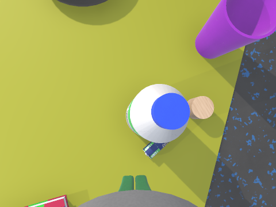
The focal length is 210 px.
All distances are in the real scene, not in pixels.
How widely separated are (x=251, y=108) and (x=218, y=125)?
0.207 ft

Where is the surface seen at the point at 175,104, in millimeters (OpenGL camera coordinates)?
(31, -1, -173)

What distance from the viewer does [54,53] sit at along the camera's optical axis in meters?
0.311

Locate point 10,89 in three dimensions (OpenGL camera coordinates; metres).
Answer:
(-0.181, 0.019, -0.300)

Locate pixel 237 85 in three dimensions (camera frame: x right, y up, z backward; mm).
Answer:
(159, 29, -340)

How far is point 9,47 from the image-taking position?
30.5cm

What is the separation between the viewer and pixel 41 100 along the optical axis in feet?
0.995

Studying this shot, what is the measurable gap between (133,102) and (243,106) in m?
0.212

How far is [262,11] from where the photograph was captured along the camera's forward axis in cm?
25.7

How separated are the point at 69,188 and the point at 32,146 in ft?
0.254

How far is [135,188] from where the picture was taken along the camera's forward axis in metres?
0.307

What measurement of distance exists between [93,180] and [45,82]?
0.515 feet

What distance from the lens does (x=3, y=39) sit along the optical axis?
30.5cm

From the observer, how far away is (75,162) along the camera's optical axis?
0.301m

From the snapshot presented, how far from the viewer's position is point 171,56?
32.9 cm

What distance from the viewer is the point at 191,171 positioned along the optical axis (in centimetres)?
31.8
